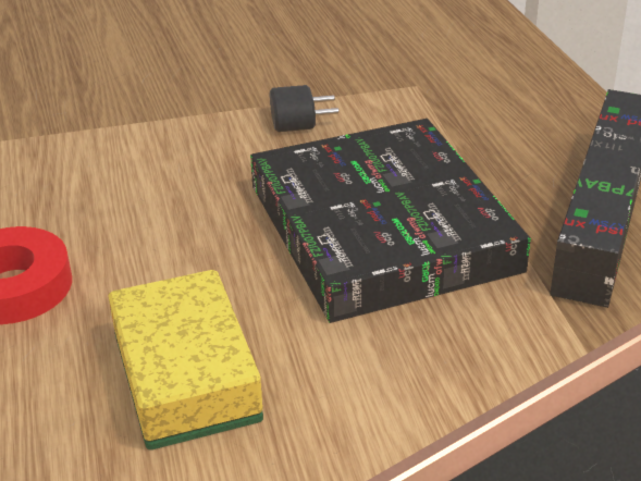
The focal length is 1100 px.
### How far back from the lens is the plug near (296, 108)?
799 mm.

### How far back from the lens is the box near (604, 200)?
664 mm.

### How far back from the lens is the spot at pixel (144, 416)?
552 mm.

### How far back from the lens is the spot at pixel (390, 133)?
758 mm.

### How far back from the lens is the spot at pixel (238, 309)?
655 mm.

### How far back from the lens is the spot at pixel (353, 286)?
633 mm.

